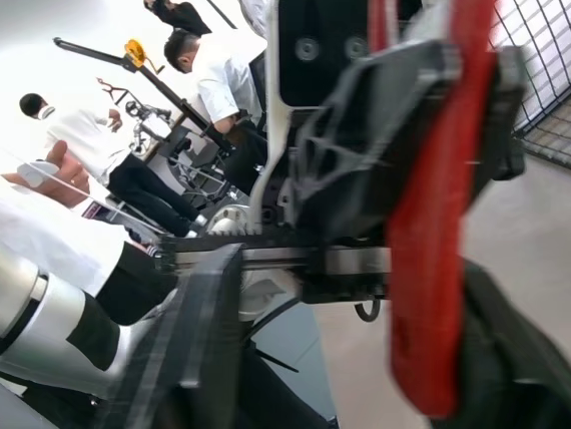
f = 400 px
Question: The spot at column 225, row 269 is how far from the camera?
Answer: Somewhere near 8.3 cm.

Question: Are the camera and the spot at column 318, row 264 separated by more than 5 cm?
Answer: Yes.

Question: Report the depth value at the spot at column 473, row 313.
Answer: About 7.1 cm from the camera.

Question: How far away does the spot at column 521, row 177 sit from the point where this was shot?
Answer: Roughly 30.0 cm.

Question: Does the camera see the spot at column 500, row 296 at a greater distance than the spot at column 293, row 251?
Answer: No.

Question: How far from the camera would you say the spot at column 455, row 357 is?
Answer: I'd estimate 6.5 cm.

